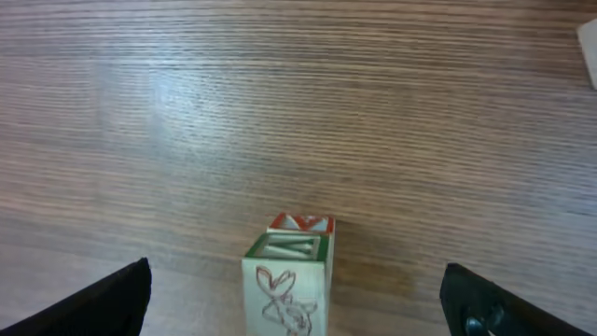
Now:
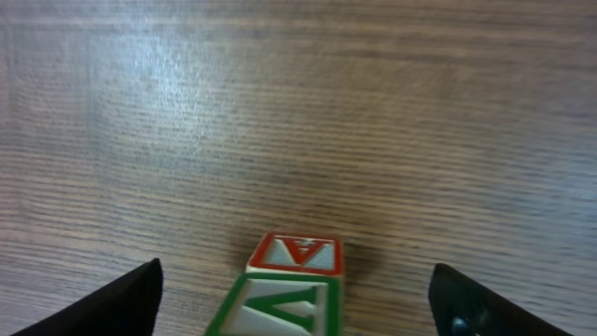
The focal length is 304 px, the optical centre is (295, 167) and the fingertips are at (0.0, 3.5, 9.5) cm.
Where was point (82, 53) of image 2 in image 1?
[150, 84]
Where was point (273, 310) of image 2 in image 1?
[286, 247]
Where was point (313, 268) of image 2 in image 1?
[312, 230]
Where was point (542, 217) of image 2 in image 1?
[479, 200]
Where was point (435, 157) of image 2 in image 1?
[401, 157]
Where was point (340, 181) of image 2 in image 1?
[333, 174]
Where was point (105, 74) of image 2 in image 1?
[166, 98]
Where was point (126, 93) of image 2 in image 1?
[180, 111]
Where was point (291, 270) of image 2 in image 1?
[297, 231]
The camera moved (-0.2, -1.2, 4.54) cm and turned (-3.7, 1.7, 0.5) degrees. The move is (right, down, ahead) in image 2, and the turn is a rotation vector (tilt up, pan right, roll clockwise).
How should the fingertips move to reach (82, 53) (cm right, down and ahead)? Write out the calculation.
Same point in image 1: (150, 84)
Lens distortion: small
Without the rotation = (150, 84) rotated by (3.7, -1.7, -0.5) degrees = (135, 62)
Disparity in x = 135 - 82 = 53 px
Pixels from centre = 135 - 295 = -160 px
Depth = (focal length · move right - pixels from centre · move ahead) / disparity = (304 · (-0.2) - (-160) · 4.54) / 53 = (-60.8 - (-726.4)) / 53 = 665.6 / 53 = 12.6 cm
Right of the camera = (x - centre x) · depth / focal length = (82 - 295) · 12.6 / 304 = -8.8 cm
Down from the camera = (y - centre y) · depth / focal length = (53 - 167) · 12.6 / 304 = -4.7 cm
Offset = (right, down, depth) - fingertips = (-8.8, -4.7, 12.6) - (0.0, 3.5, 9.5) = (-8.8, -8.2, 3.1) cm
Is that point where the fingertips would close? no
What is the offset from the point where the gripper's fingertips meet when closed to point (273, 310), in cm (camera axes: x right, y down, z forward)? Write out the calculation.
Same point in image 1: (286, 247)
Lens distortion: small
Without the rotation = (286, 247) rotated by (3.7, -1.7, -0.5) degrees = (278, 227)
Disparity in y = 227 - 310 = -83 px
Pixels from centre = 227 - 167 = 60 px
Depth = (focal length · move down - pixels from centre · move ahead) / disparity = (304 · (-1.2) - 60 · 4.54) / (-83) = (-364.8 - 272.4) / (-83) = -637.2 / (-83) = 7.7 cm
Right of the camera = (x - centre x) · depth / focal length = (273 - 295) · 7.7 / 304 = -0.6 cm
Down from the camera = (y - centre y) · depth / focal length = (310 - 167) · 7.7 / 304 = 3.6 cm
Offset = (right, down, depth) - fingertips = (-0.6, 3.6, 7.7) - (0.0, 3.5, 9.5) = (-0.6, 0.1, -1.8) cm
Is that point where the fingertips would close? yes
